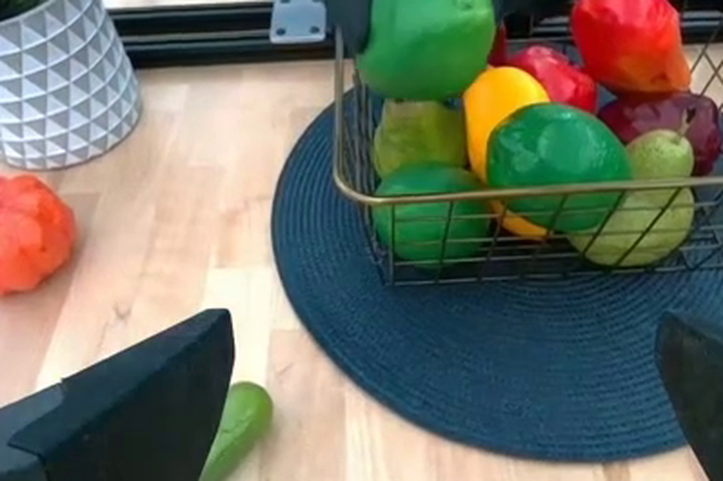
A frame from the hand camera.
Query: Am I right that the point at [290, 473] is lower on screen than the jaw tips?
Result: Yes.
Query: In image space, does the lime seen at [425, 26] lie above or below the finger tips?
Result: Above.
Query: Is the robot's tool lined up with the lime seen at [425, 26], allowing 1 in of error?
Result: No.
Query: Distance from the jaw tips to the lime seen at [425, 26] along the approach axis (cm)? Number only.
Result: 13.0
